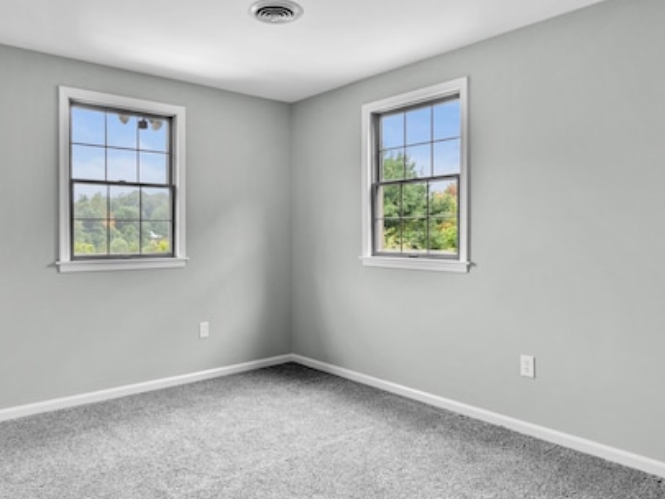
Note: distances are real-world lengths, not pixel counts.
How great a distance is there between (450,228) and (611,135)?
1.20m

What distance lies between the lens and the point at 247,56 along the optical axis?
3782 millimetres

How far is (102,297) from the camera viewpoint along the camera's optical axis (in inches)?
154

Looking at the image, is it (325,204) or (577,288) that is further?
(325,204)

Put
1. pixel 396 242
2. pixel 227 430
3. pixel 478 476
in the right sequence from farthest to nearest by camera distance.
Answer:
1. pixel 396 242
2. pixel 227 430
3. pixel 478 476

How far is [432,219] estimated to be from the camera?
4010mm

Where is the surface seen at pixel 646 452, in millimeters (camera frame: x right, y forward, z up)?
(1592, 2901, -1032)

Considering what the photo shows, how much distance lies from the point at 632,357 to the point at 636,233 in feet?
2.10

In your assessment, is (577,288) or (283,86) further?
(283,86)

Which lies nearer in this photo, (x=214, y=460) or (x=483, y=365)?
(x=214, y=460)

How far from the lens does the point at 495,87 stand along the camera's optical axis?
138 inches

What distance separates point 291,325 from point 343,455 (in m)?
2.21

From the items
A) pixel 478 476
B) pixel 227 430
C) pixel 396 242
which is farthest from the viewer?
pixel 396 242

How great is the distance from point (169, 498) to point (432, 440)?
4.99 ft

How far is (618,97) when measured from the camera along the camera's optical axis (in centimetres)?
296

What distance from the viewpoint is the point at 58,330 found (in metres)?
3.70

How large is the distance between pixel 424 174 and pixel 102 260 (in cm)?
243

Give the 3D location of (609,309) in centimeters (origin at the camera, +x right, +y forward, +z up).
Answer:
(148, 303, -32)

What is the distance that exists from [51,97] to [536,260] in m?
3.33

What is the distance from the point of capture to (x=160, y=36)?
11.1 ft

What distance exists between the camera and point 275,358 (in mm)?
5017

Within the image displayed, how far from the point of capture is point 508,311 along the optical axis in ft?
11.4

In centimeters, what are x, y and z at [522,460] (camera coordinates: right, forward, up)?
(101, 299, -112)
